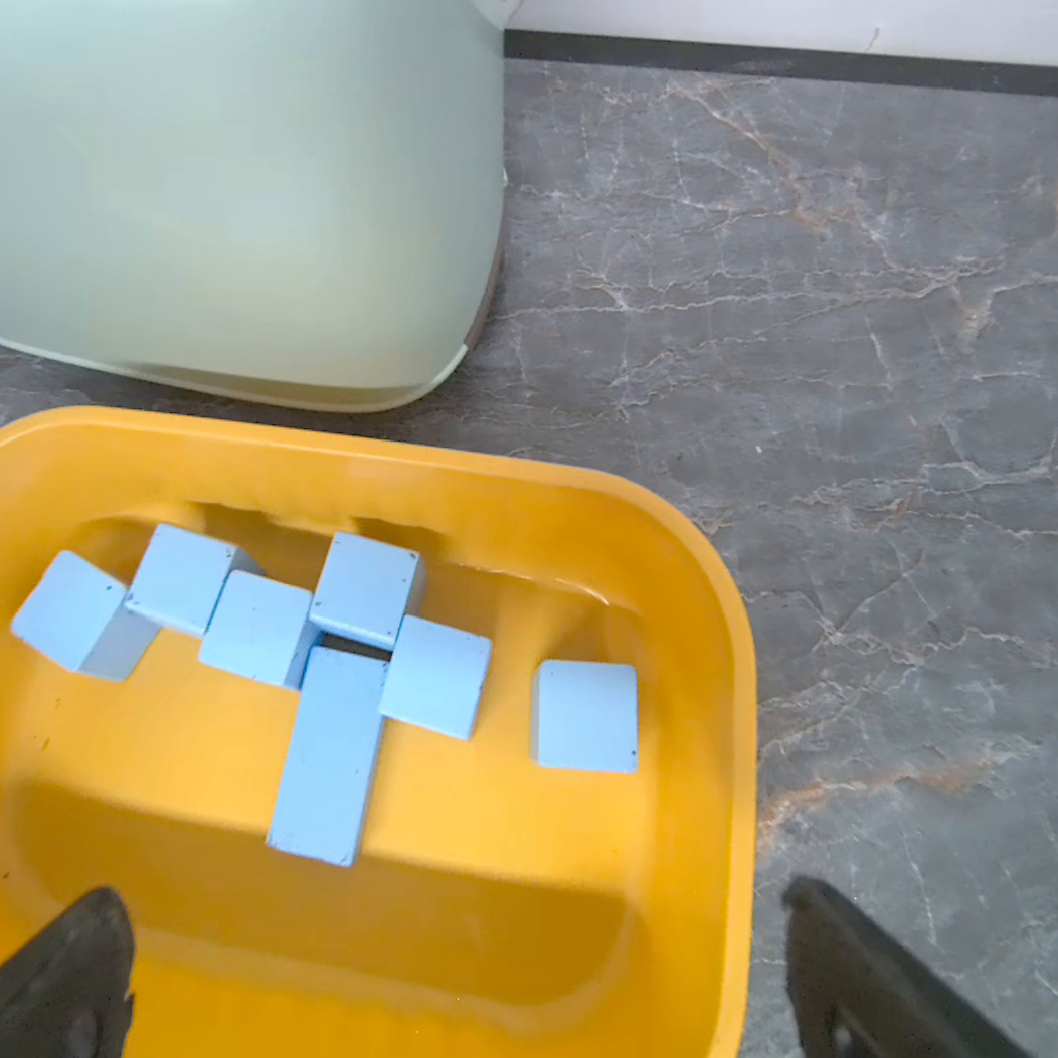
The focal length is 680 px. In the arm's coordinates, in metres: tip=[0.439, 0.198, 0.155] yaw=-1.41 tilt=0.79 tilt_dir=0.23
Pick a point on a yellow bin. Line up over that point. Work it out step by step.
Yellow bin: pixel (499, 981)
Spot straight below the gripper: (485, 837)
Gap right in the image ≈ 0.005 m
Gap up in the image ≈ -0.039 m
Image right, in the arm's axes = (cos(yaw), sin(yaw)) = (cos(-1.41), sin(-1.41)) = (0.160, -0.987)
Image up, in the arm's axes = (-sin(yaw), cos(yaw)) = (0.987, 0.160)
Move = gap right × image right + gap up × image up = 0.005 × (0.160, -0.987) + (-0.039) × (0.987, 0.160) = (-0.038, -0.011) m
Target = tip + move = (0.439, 0.198) + (-0.038, -0.011) = (0.401, 0.187) m
Distance to move = √((-0.038)² + (-0.011)²) = 0.040 m
Lined up before the move (within 0.02 m)? 0.040 ≥ 0.02, so no
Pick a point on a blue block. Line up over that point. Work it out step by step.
Blue block: pixel (338, 721)
Spot straight below the gripper: (485, 837)
Gap right in the image ≈ -0.048 m
Gap up in the image ≈ 0.034 m
Image right, in the arm's axes = (cos(yaw), sin(yaw)) = (cos(-1.41), sin(-1.41)) = (0.160, -0.987)
Image up, in the arm's axes = (-sin(yaw), cos(yaw)) = (0.987, 0.160)
Move = gap right × image right + gap up × image up = -0.048 × (0.160, -0.987) + 0.034 × (0.987, 0.160) = (0.026, 0.053) m
Target = tip + move = (0.439, 0.198) + (0.026, 0.053) = (0.465, 0.251) m
Distance to move = √(0.026² + 0.053²) = 0.059 m
Lined up before the move (within 0.02 m)? 0.059 ≥ 0.02, so no
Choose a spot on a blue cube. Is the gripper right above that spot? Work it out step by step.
Blue cube: pixel (76, 625)
Spot straight below the gripper: (485, 837)
Gap right in the image ≈ -0.133 m
Gap up in the image ≈ 0.060 m
Image right, in the arm's axes = (cos(yaw), sin(yaw)) = (cos(-1.41), sin(-1.41)) = (0.160, -0.987)
Image up, in the arm's axes = (-sin(yaw), cos(yaw)) = (0.987, 0.160)
Move = gap right × image right + gap up × image up = -0.133 × (0.160, -0.987) + 0.060 × (0.987, 0.160) = (0.038, 0.141) m
Target = tip + move = (0.439, 0.198) + (0.038, 0.141) = (0.477, 0.339) m
Distance to move = √(0.038² + 0.141²) = 0.146 m
Lined up (within 0.02 m)? 0.146 ≥ 0.02, so no
